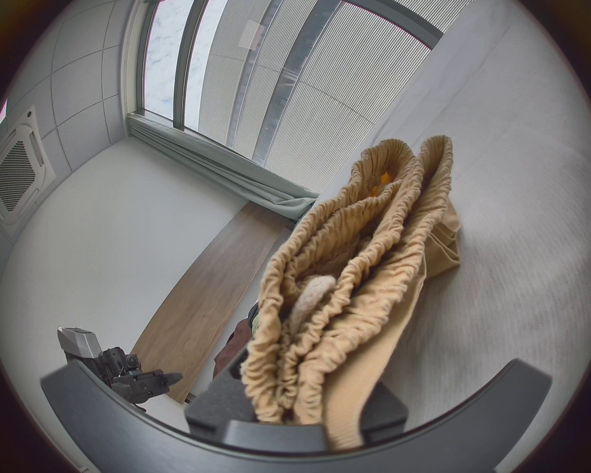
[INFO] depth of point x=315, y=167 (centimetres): 106.6
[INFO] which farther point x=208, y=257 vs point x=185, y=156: point x=185, y=156
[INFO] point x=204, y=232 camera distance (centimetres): 107.5
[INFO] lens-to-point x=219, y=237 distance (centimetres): 107.6
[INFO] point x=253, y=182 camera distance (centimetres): 118.2
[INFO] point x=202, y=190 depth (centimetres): 125.5
